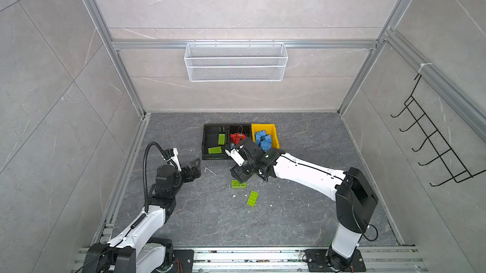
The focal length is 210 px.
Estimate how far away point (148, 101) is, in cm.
120.8
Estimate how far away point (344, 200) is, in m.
0.453
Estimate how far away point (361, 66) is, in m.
1.043
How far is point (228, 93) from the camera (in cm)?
117.5
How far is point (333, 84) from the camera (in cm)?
113.8
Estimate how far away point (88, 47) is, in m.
0.821
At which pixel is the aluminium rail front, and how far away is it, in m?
(250, 269), 0.741 m
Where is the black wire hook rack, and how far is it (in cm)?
(411, 103), 78.6 cm
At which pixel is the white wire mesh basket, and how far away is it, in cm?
(209, 66), 102.5 cm
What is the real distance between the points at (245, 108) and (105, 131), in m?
0.733
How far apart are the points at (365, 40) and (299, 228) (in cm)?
86.1
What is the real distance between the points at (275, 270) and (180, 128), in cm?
78.8
